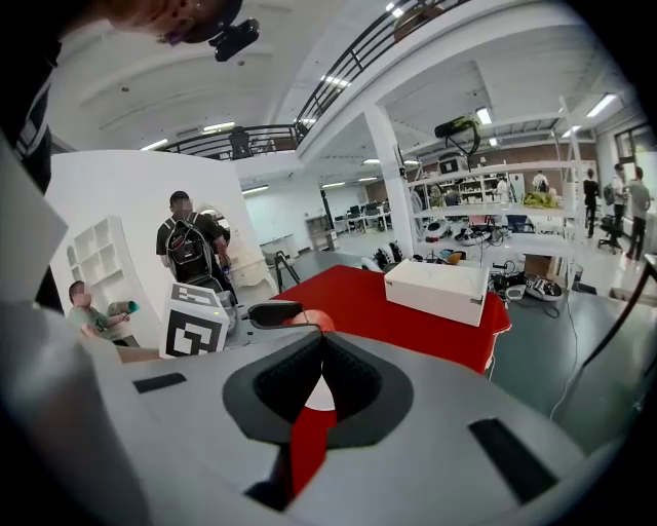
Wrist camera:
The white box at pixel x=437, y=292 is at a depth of 28.9 centimetres.
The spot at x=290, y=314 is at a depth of 26.1 centimetres.
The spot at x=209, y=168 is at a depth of 156.6 centimetres.
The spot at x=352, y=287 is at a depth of 57.4 centimetres.
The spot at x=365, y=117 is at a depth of 170.7 centimetres.
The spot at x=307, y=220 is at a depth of 495.7 centimetres.
